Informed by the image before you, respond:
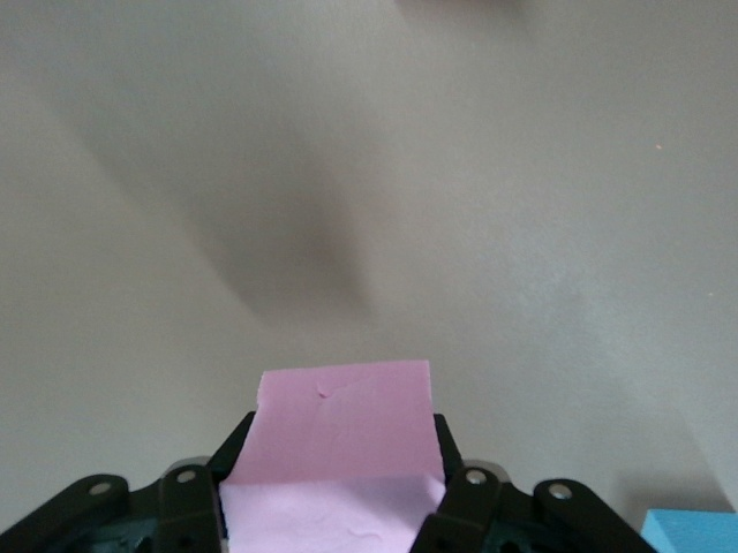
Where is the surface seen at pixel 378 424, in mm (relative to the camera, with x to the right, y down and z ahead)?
(2, 45, 140)

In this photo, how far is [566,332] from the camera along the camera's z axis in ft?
0.854

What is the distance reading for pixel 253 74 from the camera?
22.0 centimetres

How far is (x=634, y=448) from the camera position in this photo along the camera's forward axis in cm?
28.7

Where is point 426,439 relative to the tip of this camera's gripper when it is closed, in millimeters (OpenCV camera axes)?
(26, -15, -30)

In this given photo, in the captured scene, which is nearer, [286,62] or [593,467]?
[286,62]

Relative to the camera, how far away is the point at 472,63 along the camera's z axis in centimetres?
21.3

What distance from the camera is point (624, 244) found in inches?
9.46

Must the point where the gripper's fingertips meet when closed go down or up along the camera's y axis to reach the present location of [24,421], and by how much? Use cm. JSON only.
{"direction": "down", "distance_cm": 3.5}

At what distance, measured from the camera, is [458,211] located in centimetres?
23.9

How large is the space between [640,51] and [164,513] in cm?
25.8

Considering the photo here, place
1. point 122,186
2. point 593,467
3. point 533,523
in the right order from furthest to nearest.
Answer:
point 593,467 > point 122,186 > point 533,523

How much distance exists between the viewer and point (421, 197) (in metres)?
0.238

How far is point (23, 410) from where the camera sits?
306 millimetres

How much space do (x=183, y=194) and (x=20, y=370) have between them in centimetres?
17.6

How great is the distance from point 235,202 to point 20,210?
127 millimetres

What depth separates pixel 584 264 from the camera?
0.246 meters

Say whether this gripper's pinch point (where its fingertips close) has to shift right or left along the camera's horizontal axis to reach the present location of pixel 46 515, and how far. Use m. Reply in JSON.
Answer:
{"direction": "left", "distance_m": 0.061}

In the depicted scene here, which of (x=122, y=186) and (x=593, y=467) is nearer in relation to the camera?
(x=122, y=186)

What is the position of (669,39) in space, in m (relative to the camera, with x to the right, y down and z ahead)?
(0.137, -0.112, 0.205)

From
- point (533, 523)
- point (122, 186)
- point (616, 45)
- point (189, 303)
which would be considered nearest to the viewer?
point (533, 523)

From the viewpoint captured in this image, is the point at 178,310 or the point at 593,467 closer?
the point at 178,310

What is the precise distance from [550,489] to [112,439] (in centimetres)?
30.9

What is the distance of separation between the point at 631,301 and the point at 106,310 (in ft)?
1.019

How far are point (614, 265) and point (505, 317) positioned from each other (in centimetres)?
6.5

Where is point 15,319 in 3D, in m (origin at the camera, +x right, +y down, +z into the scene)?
(-0.225, 0.024, 0.279)

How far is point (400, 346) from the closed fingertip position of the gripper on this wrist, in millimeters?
112
